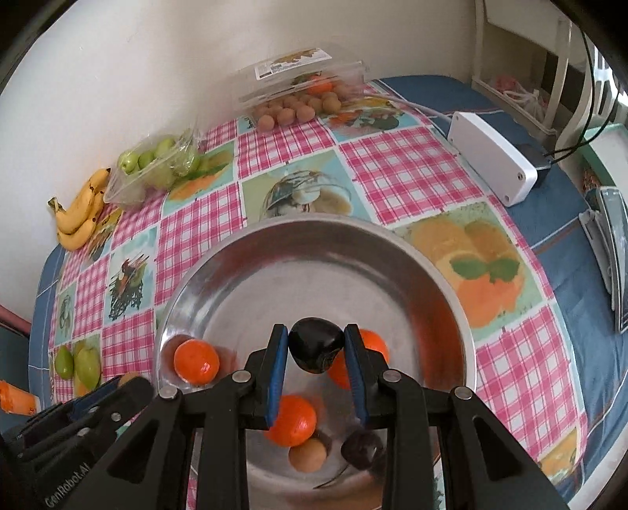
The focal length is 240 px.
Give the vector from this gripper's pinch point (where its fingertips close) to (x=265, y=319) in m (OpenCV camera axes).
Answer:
(-0.040, 0.004, 0.061)

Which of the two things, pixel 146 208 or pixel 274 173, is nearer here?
pixel 274 173

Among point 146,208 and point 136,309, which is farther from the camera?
point 146,208

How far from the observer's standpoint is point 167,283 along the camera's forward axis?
232 mm

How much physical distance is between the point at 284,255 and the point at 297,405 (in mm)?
118

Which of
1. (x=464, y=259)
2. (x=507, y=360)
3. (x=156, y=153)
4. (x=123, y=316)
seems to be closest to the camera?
(x=507, y=360)

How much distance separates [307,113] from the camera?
0.943 ft

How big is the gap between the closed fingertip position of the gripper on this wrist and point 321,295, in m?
0.061

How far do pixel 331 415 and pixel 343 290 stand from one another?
0.313ft

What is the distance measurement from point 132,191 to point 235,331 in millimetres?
277

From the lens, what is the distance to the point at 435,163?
22.1 cm

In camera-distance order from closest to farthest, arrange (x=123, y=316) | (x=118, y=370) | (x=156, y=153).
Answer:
(x=118, y=370)
(x=123, y=316)
(x=156, y=153)

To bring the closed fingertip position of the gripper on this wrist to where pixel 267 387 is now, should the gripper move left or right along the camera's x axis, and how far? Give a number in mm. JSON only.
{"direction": "left", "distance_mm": 17}

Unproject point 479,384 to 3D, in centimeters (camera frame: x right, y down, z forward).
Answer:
(12.2, 8.4, 13.1)

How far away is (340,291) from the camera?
18.5 centimetres

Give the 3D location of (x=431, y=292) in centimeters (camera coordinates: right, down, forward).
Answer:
(7.8, 1.5, 14.5)

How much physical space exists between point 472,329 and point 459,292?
3.2cm

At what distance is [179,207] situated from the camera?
27.7 cm

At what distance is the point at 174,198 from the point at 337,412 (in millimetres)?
325

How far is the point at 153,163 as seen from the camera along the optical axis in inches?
10.14

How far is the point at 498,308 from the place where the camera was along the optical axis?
0.150 metres

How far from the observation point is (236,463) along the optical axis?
43mm

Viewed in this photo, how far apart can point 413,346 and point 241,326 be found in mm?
136

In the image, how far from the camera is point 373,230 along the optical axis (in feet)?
0.547

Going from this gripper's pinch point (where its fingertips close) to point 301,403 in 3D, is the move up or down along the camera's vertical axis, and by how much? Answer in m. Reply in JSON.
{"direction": "down", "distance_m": 0.048}

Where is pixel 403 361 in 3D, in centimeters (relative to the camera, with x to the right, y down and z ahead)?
(6.4, 6.4, 15.3)
